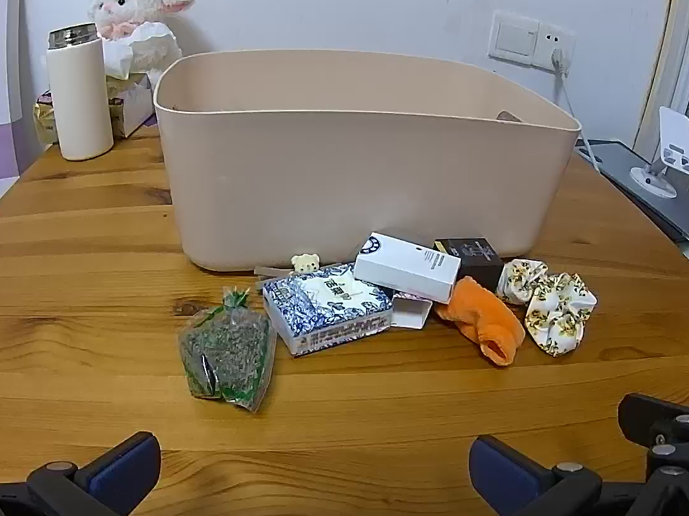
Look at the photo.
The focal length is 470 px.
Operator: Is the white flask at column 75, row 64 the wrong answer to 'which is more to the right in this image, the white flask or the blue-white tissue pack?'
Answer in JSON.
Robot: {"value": "yes"}
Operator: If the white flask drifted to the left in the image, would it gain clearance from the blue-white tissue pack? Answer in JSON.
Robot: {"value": "yes"}
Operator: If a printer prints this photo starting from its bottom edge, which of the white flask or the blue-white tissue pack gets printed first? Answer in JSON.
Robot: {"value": "the blue-white tissue pack"}
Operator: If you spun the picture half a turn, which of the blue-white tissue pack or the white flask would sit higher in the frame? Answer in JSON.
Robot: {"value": "the blue-white tissue pack"}
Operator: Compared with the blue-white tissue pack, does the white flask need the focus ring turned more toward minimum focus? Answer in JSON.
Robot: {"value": "no"}
